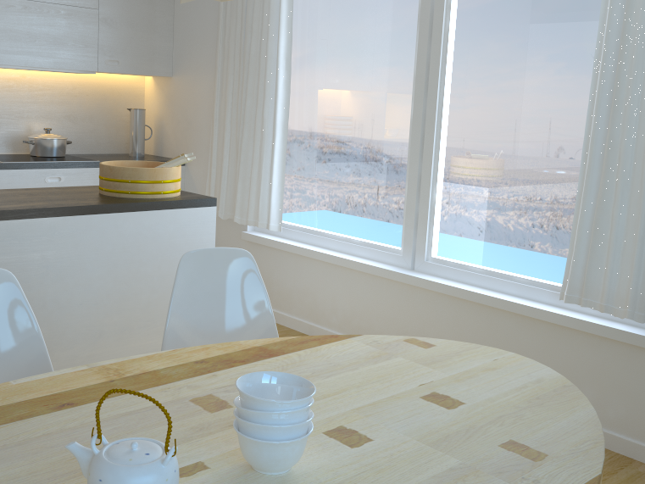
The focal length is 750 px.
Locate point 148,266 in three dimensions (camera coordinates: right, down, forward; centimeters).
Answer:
(-77, 11, 329)

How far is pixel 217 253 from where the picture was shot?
258cm

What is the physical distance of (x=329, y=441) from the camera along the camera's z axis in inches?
61.2

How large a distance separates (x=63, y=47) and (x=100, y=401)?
420 cm

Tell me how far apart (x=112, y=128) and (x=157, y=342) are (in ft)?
9.02

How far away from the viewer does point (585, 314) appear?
3.39m

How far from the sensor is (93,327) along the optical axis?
10.4 feet

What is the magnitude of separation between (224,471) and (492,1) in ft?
9.56

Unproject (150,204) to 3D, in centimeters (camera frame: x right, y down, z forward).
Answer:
(-75, -16, 324)

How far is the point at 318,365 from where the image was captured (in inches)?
78.4

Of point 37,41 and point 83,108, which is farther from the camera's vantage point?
point 83,108

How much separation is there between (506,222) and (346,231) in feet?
3.58

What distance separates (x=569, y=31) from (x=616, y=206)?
85 cm

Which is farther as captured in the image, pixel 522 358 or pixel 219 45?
pixel 219 45

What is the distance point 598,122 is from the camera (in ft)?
10.3

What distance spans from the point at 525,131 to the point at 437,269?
0.86 meters

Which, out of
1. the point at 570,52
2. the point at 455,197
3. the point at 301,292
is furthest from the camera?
the point at 301,292

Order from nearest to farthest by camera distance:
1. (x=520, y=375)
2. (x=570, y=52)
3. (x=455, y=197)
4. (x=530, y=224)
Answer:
(x=520, y=375)
(x=570, y=52)
(x=530, y=224)
(x=455, y=197)

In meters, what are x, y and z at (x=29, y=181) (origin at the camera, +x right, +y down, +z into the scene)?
(-1.85, -0.38, 4.67)

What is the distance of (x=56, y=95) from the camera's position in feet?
17.4

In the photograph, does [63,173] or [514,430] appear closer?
[514,430]

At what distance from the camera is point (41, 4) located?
15.5 ft

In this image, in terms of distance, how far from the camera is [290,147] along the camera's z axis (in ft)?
15.6
